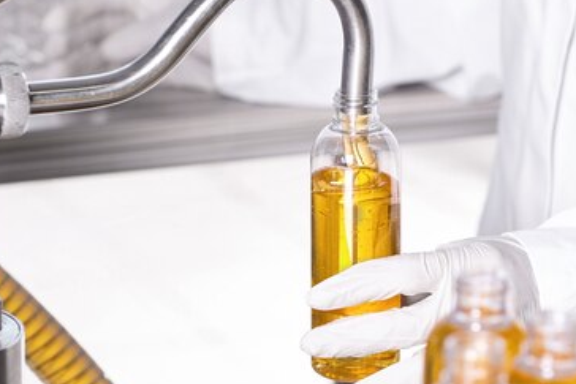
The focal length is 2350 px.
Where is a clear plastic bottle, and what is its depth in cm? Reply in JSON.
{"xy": [353, 215], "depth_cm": 138.8}
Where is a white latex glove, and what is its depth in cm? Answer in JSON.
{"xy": [407, 318], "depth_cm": 136.5}
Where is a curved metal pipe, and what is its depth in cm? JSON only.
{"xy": [204, 18], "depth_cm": 122.3}
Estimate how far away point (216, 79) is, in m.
2.077
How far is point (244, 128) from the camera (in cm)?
205.5
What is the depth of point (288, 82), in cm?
206.5
